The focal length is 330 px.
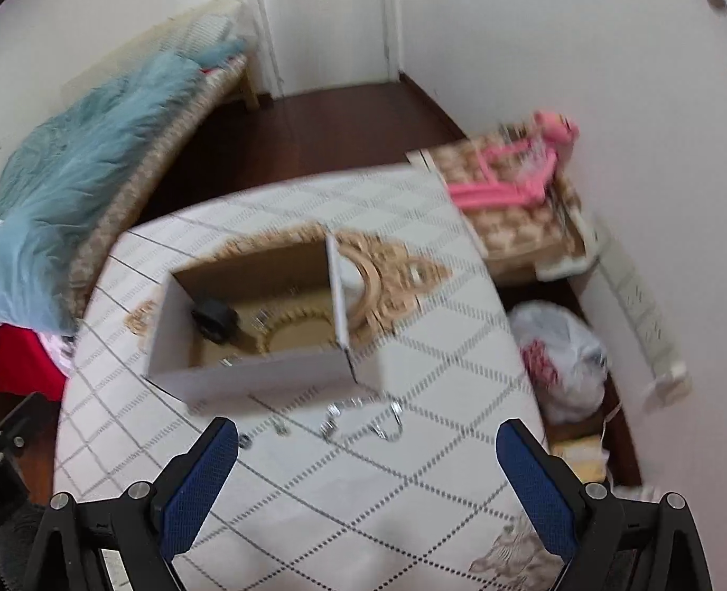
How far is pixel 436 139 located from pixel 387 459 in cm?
150.9

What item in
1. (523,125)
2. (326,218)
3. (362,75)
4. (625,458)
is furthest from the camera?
(362,75)

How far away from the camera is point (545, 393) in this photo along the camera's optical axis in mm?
568

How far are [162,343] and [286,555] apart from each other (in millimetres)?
217

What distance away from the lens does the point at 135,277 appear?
40.2 centimetres

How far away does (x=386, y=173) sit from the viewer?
472 mm

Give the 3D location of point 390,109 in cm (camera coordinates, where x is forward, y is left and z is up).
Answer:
(168.5, -15.4, 109.4)

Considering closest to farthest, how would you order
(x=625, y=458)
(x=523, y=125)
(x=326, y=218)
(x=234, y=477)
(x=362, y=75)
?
(x=234, y=477) → (x=326, y=218) → (x=625, y=458) → (x=523, y=125) → (x=362, y=75)

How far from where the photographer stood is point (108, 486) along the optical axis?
22.3 centimetres

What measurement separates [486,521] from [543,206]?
2.534 feet

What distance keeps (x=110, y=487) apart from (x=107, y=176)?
654mm

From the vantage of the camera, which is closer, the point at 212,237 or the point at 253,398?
the point at 253,398

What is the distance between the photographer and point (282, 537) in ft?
0.666

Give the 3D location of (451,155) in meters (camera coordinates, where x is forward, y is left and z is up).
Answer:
(0.859, -0.250, 0.410)

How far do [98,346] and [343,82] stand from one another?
93.36 inches

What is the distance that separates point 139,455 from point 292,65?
7.979 ft

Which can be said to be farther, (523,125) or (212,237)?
(523,125)

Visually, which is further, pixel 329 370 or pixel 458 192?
pixel 458 192

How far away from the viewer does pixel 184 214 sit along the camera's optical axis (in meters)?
0.475

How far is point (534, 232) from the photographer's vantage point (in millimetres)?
679

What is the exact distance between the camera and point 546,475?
6.9cm

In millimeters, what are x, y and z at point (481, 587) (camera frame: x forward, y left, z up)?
(163, -92, -223)

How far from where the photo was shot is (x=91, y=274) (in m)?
0.500
